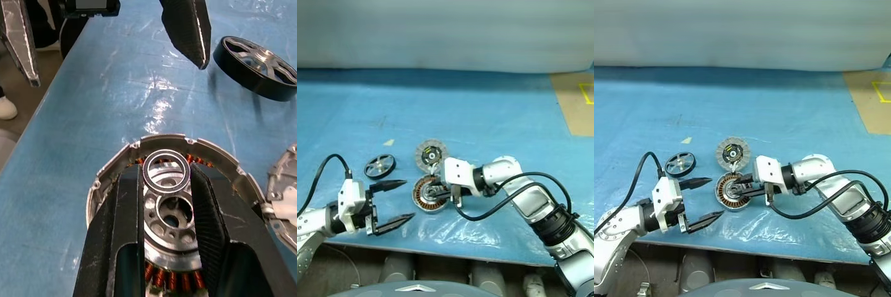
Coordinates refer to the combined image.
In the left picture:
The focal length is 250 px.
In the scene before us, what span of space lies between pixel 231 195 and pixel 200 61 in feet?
0.219

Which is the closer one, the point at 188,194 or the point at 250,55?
the point at 188,194

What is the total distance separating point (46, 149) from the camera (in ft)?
0.544

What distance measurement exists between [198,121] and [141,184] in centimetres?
12.3

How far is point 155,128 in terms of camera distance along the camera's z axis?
0.618 ft

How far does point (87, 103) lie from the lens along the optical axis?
19.4 centimetres

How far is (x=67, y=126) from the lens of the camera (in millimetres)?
179

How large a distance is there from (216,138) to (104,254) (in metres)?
0.149

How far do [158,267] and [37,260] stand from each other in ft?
0.213

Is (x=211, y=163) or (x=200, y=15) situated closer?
(x=200, y=15)

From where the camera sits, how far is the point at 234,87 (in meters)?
0.225

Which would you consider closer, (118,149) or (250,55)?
(118,149)

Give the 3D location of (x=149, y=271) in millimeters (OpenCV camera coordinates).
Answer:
(1, 58, 114)

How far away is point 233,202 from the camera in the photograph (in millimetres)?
71

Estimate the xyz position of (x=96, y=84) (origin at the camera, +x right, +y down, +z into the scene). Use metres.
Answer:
(-0.045, -0.054, 0.207)

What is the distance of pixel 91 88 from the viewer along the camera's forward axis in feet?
0.670

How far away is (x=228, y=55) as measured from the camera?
0.203 m
